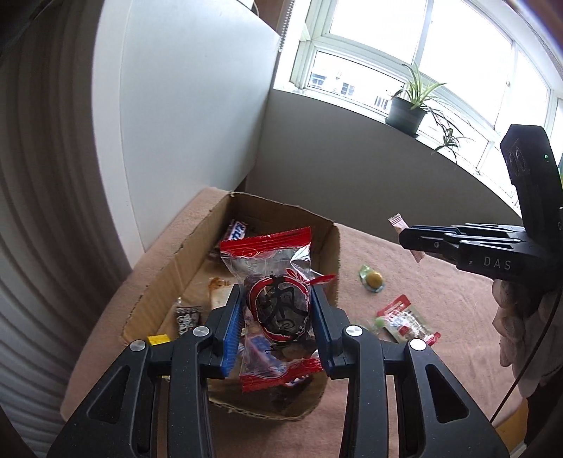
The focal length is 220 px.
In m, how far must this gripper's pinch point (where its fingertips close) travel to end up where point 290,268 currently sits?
0.031

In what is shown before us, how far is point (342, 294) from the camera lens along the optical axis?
0.938 ft

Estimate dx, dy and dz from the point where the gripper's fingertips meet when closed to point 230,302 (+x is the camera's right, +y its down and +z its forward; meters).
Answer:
(-0.021, -0.003, -0.036)

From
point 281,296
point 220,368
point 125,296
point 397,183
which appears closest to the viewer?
point 220,368

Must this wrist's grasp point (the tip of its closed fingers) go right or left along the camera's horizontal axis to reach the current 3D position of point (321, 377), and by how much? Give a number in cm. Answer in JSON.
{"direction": "right", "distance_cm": 3.6}

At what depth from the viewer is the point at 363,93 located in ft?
3.698

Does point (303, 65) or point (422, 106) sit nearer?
point (422, 106)

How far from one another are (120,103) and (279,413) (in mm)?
333

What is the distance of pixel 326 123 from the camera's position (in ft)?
2.151

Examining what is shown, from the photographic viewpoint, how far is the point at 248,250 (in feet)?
0.375

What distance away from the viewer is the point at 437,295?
0.318 metres

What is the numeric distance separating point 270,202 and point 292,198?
1.859 feet

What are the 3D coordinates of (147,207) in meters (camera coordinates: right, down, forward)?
(-0.177, -0.035, 0.256)

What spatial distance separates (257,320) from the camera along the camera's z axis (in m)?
0.096

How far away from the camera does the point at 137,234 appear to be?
9.34 inches

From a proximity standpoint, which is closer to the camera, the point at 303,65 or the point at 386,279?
the point at 386,279

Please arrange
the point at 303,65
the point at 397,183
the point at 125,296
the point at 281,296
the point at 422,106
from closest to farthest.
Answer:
the point at 281,296, the point at 125,296, the point at 422,106, the point at 397,183, the point at 303,65

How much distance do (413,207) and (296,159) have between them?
517 mm

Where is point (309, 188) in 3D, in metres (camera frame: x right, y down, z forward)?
(0.125, -0.175, 0.818)

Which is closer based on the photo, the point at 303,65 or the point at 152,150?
the point at 152,150

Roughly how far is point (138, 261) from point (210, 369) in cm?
25.1

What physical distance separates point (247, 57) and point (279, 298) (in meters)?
0.505

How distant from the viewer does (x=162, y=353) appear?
2.56 inches

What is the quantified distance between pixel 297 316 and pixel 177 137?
0.295 m

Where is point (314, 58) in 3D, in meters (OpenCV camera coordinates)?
(0.241, -1.126, 1.045)

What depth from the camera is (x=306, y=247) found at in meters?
0.119

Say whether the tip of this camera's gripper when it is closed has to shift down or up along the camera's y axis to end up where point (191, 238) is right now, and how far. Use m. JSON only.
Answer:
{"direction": "up", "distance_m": 0.029}
